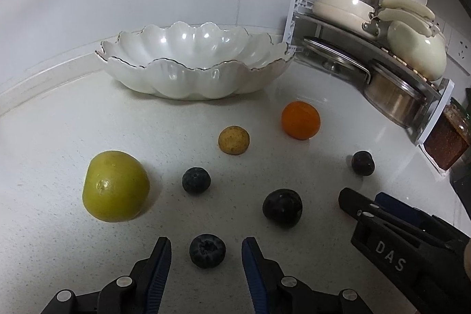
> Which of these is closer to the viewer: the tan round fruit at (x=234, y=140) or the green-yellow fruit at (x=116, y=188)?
the green-yellow fruit
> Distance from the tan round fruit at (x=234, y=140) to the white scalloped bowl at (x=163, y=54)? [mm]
277 mm
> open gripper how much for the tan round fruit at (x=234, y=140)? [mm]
28 mm
